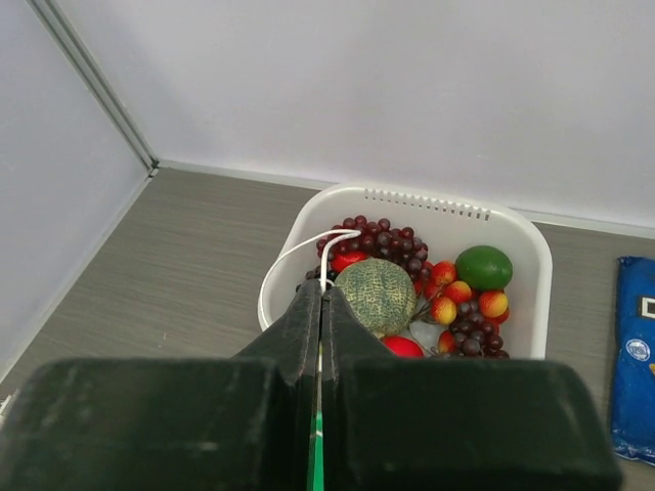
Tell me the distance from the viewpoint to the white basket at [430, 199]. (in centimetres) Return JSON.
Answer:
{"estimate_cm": 57}
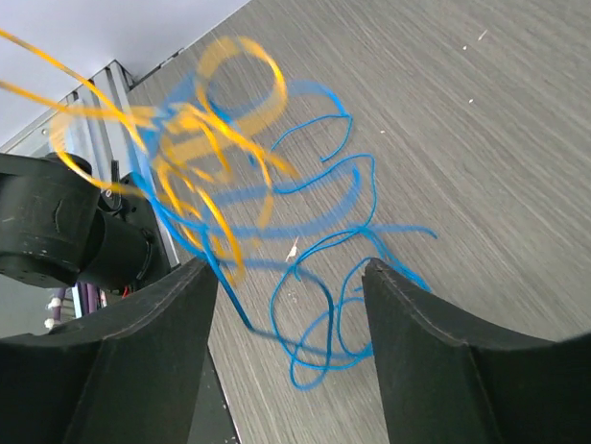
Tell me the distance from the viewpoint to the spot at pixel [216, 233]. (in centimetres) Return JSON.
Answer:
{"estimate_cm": 34}
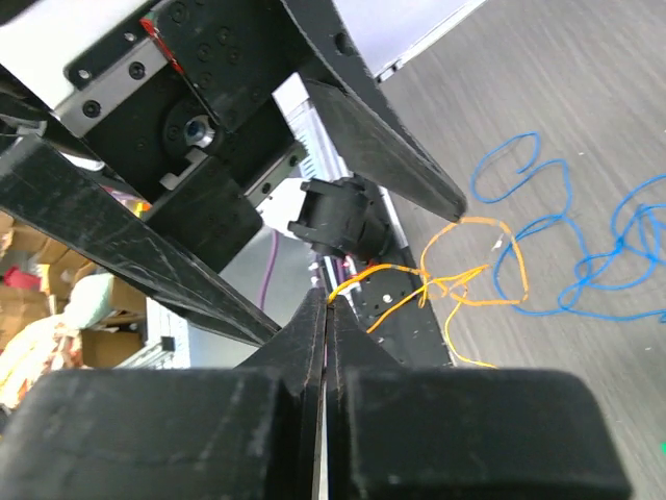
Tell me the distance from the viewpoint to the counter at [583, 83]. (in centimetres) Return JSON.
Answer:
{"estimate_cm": 44}
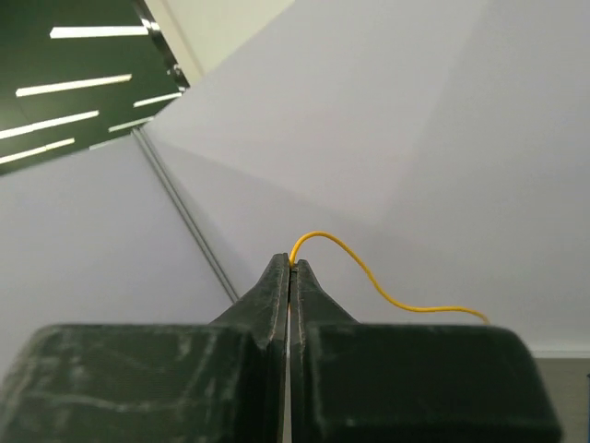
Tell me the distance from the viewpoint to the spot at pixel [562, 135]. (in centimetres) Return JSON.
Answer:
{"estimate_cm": 63}
